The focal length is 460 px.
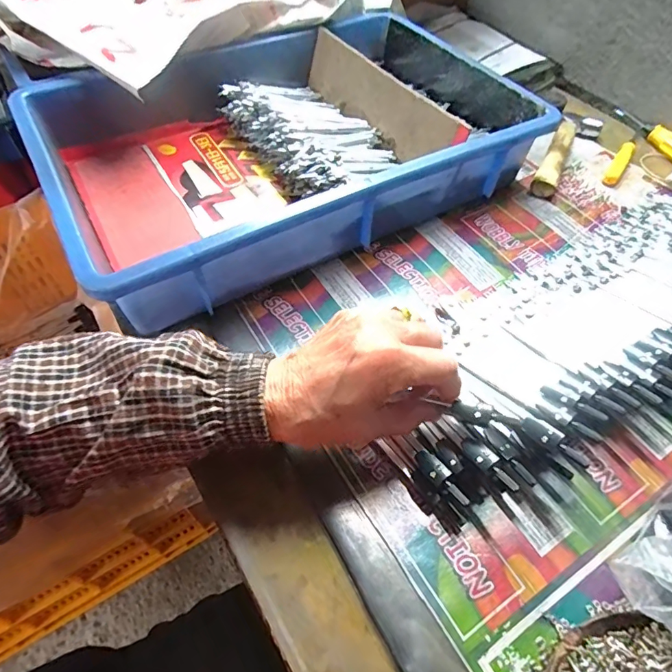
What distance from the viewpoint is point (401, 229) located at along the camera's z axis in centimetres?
43.8

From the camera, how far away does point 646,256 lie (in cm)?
38.6

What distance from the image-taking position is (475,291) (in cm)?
39.6

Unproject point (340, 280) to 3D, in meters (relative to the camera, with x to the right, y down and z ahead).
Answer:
(0.004, -0.048, 0.398)

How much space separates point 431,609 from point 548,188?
40.1 cm

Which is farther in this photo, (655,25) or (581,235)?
(655,25)

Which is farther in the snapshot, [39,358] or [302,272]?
[302,272]

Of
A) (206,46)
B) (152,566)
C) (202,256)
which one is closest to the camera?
(202,256)

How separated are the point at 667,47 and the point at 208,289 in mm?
555

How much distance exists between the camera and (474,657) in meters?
0.238

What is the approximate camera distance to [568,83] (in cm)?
59.7

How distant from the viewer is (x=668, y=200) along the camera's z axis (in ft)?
1.472

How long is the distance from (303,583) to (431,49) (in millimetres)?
532

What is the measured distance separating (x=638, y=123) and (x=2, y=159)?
0.911 meters

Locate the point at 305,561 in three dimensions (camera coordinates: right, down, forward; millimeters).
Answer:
(-18, 132, 267)

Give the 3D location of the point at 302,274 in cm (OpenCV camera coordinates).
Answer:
(-2.9, -5.4, 40.4)

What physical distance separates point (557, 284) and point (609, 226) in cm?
12.3

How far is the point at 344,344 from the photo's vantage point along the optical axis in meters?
0.245

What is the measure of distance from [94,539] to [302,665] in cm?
51.5

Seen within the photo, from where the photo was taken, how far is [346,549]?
26.9cm

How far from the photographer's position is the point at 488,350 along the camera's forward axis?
0.330 m

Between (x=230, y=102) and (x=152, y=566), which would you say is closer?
(x=230, y=102)

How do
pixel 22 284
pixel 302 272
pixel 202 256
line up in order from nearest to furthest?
1. pixel 202 256
2. pixel 302 272
3. pixel 22 284
